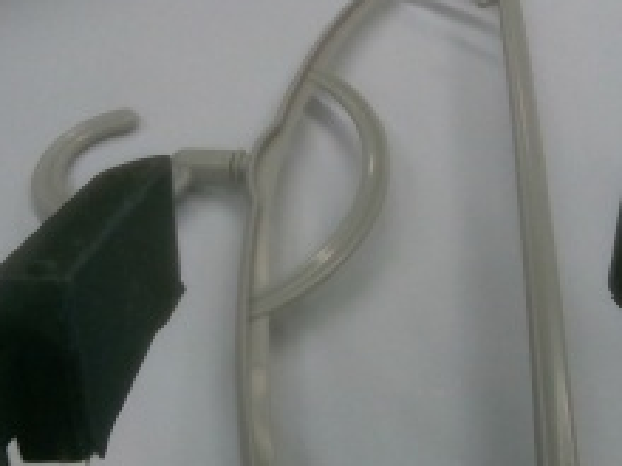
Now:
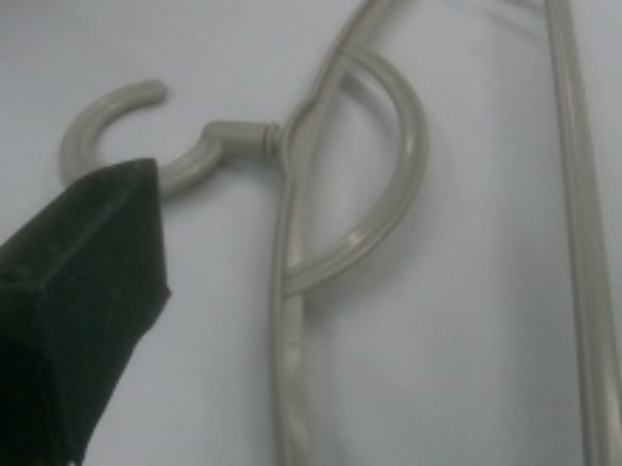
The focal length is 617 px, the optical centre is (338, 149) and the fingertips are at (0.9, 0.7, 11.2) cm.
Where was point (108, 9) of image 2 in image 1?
[79, 41]
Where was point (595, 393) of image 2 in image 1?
[546, 402]
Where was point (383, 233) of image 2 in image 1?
[346, 252]
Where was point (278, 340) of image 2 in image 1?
[245, 362]
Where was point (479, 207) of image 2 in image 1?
[439, 225]
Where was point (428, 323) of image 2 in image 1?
[391, 339]
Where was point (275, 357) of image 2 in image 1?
[242, 378]
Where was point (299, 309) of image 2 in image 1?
[266, 330]
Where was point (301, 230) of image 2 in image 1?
[267, 252]
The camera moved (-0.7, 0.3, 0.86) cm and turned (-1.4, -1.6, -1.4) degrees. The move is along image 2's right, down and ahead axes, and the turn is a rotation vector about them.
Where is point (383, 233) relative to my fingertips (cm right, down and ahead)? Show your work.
Same point in image 1: (346, 252)
Lens distortion: small
Without the rotation = (346, 252) rotated by (1.4, 1.6, 1.4) degrees = (361, 237)
Shift in x = 361 - 383 = -22 px
Pixels from centre = 361 - 338 = 23 px
Depth = (focal length * move right - pixels from centre * move ahead) / shift = (617 * (-0.7) - 23 * 0.86) / (-22) = (-431.9 - 19.78) / (-22) = -451.68 / (-22) = 20.5 cm
Right of the camera = (x - centre x) * depth / focal length = (383 - 338) * 20.5 / 617 = 1.5 cm
Down from the camera = (y - centre y) * depth / focal length = (233 - 149) * 20.5 / 617 = 2.8 cm
Offset = (right, down, depth) - fingertips = (1.5, 2.8, 20.5) - (0.9, 0.7, 11.2) = (0.6, 2.1, 9.3) cm
Between the fingers? no
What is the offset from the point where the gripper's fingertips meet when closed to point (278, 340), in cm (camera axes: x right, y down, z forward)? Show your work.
Same point in image 1: (245, 362)
Lens distortion: small
Without the rotation = (245, 362) rotated by (1.4, 1.6, 1.4) degrees = (258, 342)
Shift in x = 258 - 278 = -20 px
Pixels from centre = 258 - 338 = -80 px
Depth = (focal length * move right - pixels from centre * move ahead) / shift = (617 * (-0.7) - (-80) * 0.86) / (-20) = (-431.9 - (-68.8)) / (-20) = -363.1 / (-20) = 18.2 cm
Right of the camera = (x - centre x) * depth / focal length = (278 - 338) * 18.2 / 617 = -1.8 cm
Down from the camera = (y - centre y) * depth / focal length = (340 - 149) * 18.2 / 617 = 5.6 cm
Offset = (right, down, depth) - fingertips = (-1.8, 5.6, 18.2) - (0.9, 0.7, 11.2) = (-2.7, 4.9, 7.0) cm
Between the fingers? no
